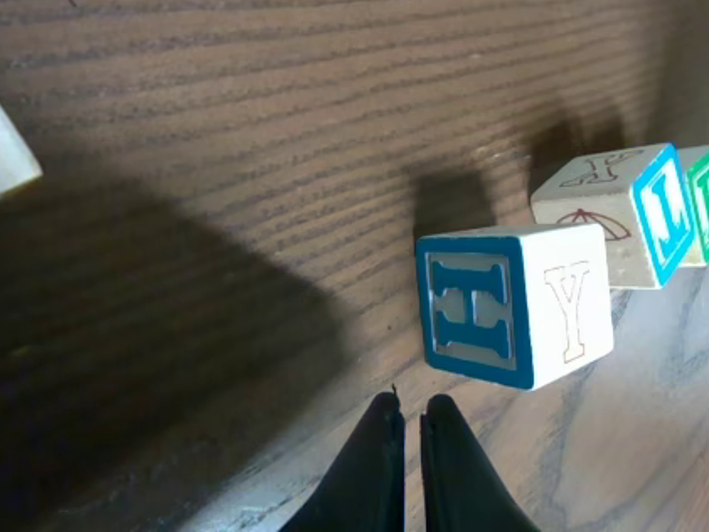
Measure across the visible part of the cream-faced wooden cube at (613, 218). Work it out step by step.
Physical span ≈ 3.8 cm
Edges: (603, 154), (625, 287)
Apparent span = √((625 − 603)² + (287 − 154)²) = 135 px
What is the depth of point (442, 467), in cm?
6.7
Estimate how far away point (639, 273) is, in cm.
13.8
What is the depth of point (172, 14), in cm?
9.0
